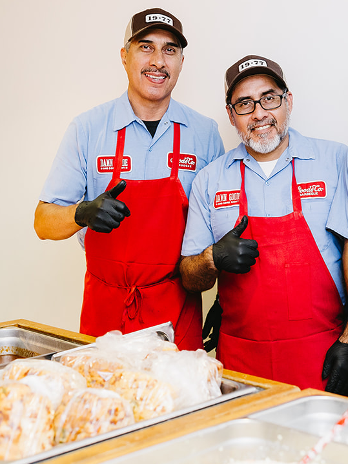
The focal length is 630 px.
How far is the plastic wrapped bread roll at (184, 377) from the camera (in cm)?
133.6
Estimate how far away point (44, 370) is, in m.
1.262
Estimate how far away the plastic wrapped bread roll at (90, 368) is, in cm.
137.8
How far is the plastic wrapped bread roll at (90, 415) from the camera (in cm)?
113.2
